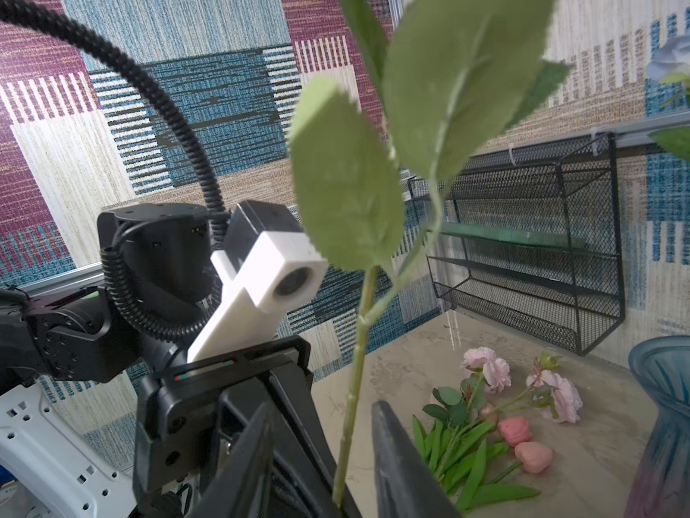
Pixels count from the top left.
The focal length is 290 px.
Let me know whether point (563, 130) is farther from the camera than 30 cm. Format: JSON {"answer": true}
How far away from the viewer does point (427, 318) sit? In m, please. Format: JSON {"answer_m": 0.929}
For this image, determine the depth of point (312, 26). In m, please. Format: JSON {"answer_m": 0.647}
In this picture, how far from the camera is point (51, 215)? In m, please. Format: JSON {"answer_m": 0.502}
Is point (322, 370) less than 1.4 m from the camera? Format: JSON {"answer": true}
